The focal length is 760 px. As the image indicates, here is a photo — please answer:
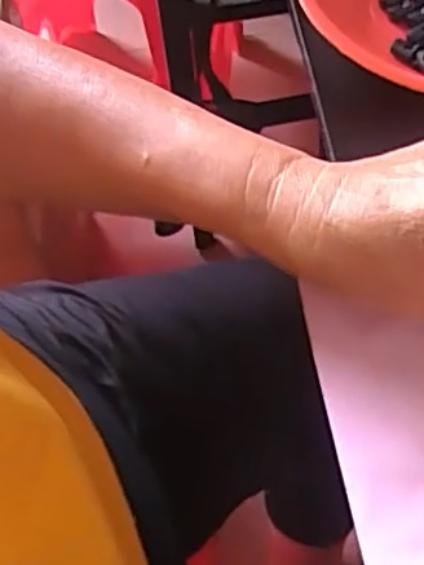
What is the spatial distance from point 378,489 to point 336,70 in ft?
0.70

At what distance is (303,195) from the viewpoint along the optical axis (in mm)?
299

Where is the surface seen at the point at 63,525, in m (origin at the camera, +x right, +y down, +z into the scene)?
(-0.057, 0.093, 0.324)

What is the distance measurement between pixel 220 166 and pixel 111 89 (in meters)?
0.07

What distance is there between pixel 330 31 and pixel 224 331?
0.23m

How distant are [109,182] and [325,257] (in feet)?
0.34

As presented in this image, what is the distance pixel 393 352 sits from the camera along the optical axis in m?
0.32

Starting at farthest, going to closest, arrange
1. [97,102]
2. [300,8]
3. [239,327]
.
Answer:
[239,327] > [300,8] > [97,102]

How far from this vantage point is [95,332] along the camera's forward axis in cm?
52.1

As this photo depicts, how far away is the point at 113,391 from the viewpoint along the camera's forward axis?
50.1cm

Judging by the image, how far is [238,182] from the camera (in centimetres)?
31.2

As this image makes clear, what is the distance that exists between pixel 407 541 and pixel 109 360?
26.3 cm

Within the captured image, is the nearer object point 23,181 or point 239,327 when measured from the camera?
point 23,181

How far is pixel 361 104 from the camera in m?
0.39

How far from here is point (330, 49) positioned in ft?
1.26

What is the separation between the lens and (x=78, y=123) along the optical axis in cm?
34.0

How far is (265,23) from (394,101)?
108.1 cm

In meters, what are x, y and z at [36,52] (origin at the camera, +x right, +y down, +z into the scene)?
(-0.085, -0.112, 0.364)

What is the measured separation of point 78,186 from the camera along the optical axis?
0.35m

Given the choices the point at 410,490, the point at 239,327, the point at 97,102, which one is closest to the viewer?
the point at 410,490

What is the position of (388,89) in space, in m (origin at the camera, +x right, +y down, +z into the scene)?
(0.090, -0.098, 0.371)

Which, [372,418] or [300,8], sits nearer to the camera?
[372,418]
